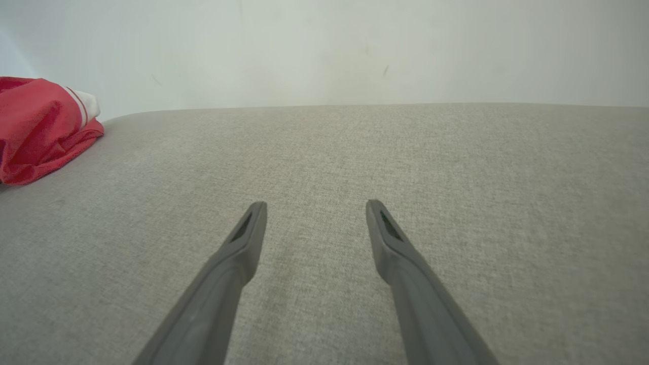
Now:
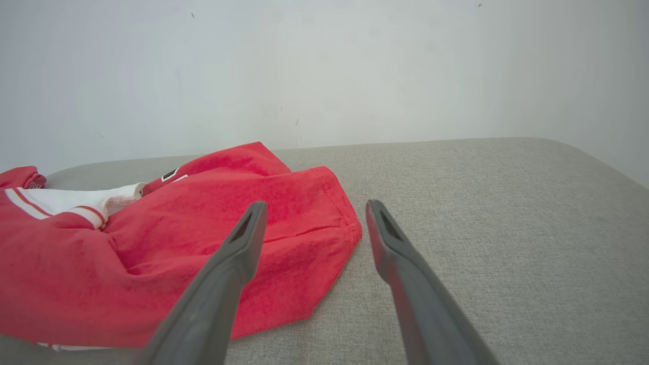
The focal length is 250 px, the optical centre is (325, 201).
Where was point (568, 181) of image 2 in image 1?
out of view
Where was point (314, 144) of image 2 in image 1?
[407, 102]
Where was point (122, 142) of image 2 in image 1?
[182, 90]
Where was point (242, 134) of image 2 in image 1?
[314, 84]
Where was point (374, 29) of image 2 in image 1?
out of view
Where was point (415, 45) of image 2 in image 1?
out of view
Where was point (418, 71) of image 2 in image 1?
out of view
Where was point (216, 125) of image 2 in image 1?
[283, 73]
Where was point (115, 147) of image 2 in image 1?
[175, 97]
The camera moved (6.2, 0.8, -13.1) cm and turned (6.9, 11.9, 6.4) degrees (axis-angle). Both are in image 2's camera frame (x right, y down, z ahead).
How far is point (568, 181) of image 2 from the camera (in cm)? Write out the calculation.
Match in image 1: out of view, so can't triangulate
Estimated depth ≈ 29.0 cm
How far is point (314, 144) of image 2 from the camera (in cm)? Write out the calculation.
Match in image 1: (407, 102)
Lens distortion: small
Corrected for the turn = (407, 102) rotated by (-6.9, -11.9, -6.4) degrees = (342, 134)
Parallax in x = 342 - 314 = 28 px
Pixels from centre = 342 - 325 = 17 px
Depth = (focal length × move right - pixels from centre × move ahead) / parallax = (250 × 6.2 - 17 × (-13.1)) / 28 = (1550 - (-222.7)) / 28 = 1772.7 / 28 = 63.3 cm
